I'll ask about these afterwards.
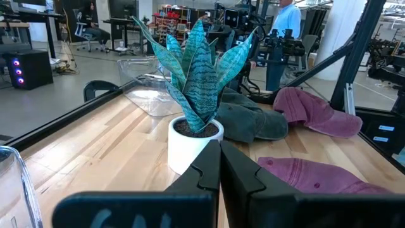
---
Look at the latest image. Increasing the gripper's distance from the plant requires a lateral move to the right.
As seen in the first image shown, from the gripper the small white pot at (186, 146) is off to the left.
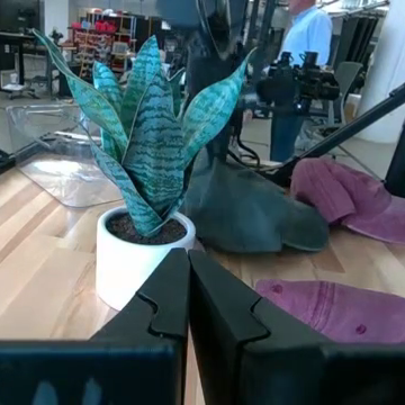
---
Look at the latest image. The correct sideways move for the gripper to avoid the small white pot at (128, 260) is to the right.
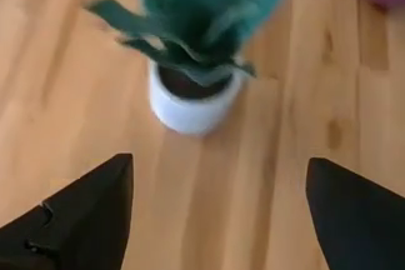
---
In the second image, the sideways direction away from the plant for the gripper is right.
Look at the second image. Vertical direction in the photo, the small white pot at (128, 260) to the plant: up.
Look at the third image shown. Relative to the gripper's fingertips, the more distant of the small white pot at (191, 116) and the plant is the small white pot.
